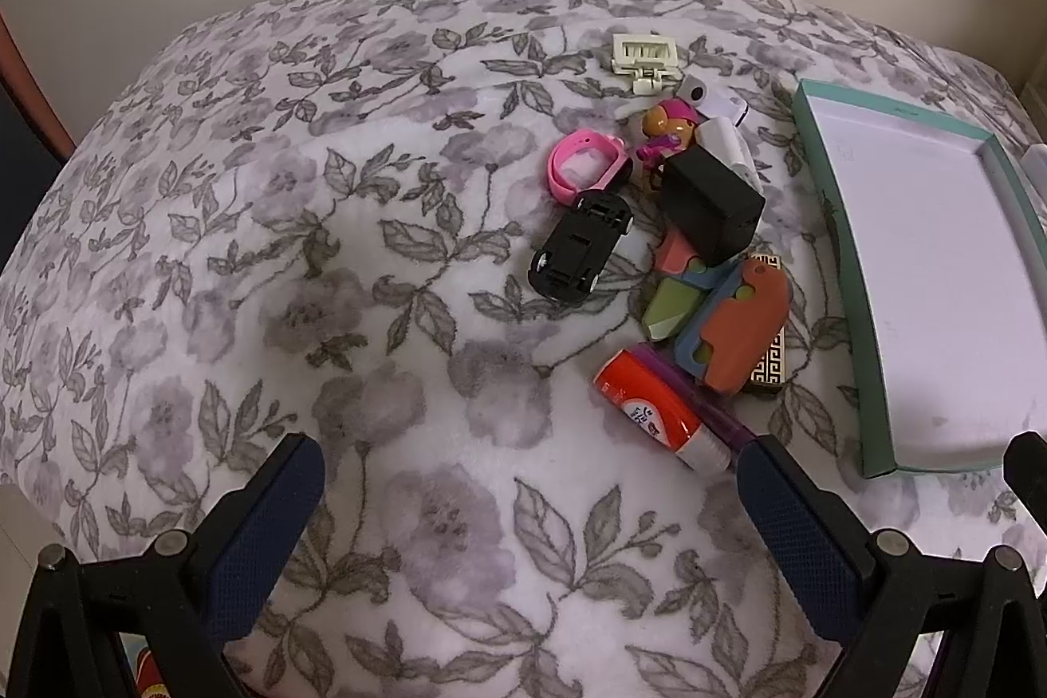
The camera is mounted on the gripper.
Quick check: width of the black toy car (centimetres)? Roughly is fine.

3 centimeters

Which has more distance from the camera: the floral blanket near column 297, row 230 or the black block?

The floral blanket

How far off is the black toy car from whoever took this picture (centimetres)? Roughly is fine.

25 centimeters

